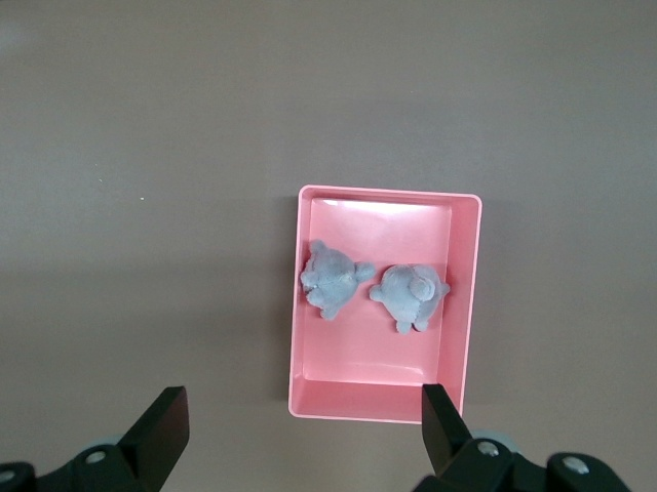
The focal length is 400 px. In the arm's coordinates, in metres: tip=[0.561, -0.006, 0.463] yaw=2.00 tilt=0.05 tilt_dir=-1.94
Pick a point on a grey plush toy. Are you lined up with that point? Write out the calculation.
Grey plush toy: pixel (332, 277)
Going straight down, the gripper lands at: (330, 267)
Gap right in the picture ~ 0.003 m
Gap up in the picture ~ -0.013 m
Picture right, in the arm's axes = (cos(yaw), sin(yaw)) = (cos(2.00), sin(2.00)) = (-0.416, 0.909)
Picture up, in the arm's axes = (-sin(yaw), cos(yaw)) = (-0.909, -0.416)
Move = gap right * picture right + gap up * picture up = 0.003 * (-0.416, 0.909) + (-0.013) * (-0.909, -0.416) = (0.011, 0.008) m
Goal = tip + move = (0.561, -0.006) + (0.011, 0.008) = (0.572, 0.002) m
Length of the move = sqrt(0.011**2 + 0.008**2) = 0.014 m
Lined up (within 0.02 m)? 0.014 < 0.02, so yes
